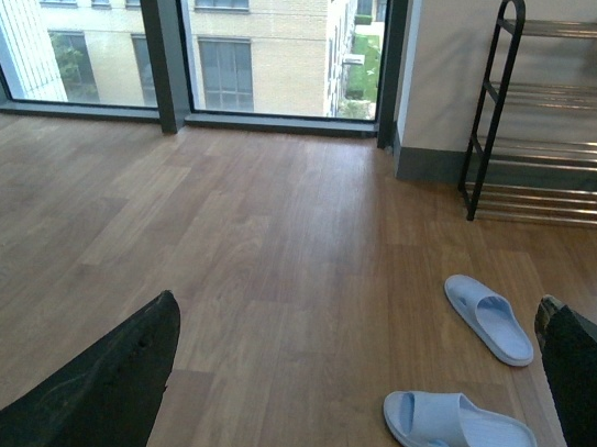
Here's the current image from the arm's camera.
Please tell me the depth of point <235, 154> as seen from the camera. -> The camera is 1445 millimetres from point <235, 154>.
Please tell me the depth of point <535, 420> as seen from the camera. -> The camera is 643 millimetres from point <535, 420>.
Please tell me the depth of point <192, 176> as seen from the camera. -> The camera is 1306 millimetres from point <192, 176>.
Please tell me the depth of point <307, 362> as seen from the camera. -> The camera is 730 millimetres from point <307, 362>.
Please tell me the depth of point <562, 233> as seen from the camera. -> The camera is 1041 millimetres from point <562, 233>.
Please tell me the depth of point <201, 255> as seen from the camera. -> The camera is 980 millimetres from point <201, 255>.
